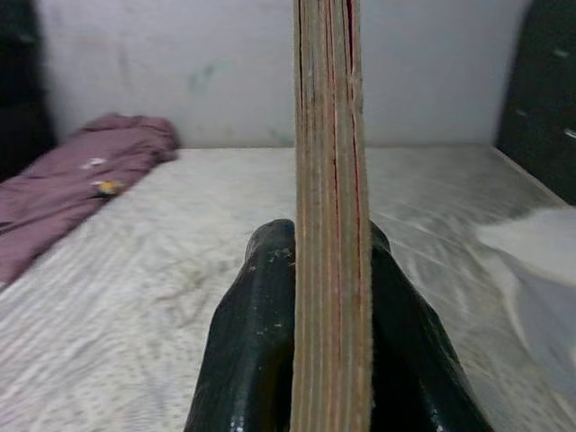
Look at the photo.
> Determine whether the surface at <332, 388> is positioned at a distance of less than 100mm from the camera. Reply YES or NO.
YES
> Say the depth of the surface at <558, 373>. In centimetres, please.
45
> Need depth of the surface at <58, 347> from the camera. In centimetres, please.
59
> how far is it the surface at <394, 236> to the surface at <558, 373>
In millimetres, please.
420
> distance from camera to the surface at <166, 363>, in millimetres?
548
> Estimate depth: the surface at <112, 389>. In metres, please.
0.51
